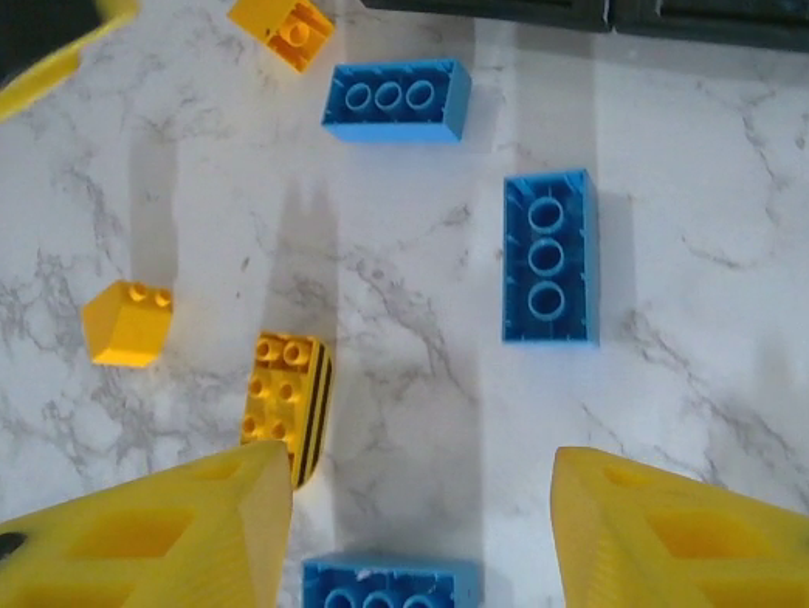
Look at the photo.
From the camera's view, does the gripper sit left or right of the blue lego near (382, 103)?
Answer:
Right.
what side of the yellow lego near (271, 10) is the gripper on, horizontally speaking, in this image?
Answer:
Right.
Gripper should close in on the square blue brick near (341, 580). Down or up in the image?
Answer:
Down.
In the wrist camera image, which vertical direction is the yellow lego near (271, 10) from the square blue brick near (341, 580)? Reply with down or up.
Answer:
Up.
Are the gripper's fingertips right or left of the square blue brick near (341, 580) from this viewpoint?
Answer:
Right.
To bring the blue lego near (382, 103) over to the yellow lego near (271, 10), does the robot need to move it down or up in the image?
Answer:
Up.
